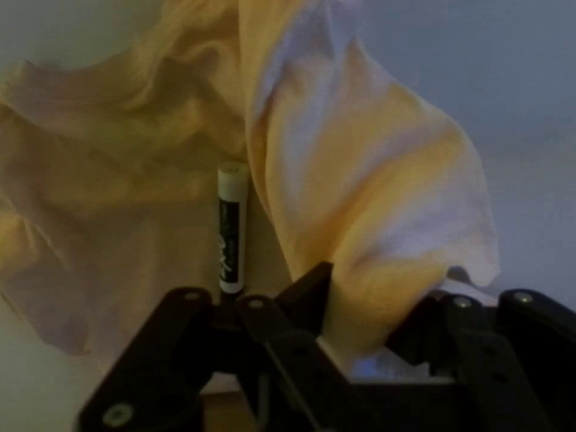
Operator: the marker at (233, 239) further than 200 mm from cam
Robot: Yes
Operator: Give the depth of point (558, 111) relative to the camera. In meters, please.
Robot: 0.227
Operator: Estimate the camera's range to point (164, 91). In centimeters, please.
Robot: 24.5
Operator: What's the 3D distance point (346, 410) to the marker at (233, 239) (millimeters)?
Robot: 205
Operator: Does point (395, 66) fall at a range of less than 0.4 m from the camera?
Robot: Yes
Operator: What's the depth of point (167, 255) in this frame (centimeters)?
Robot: 31.2
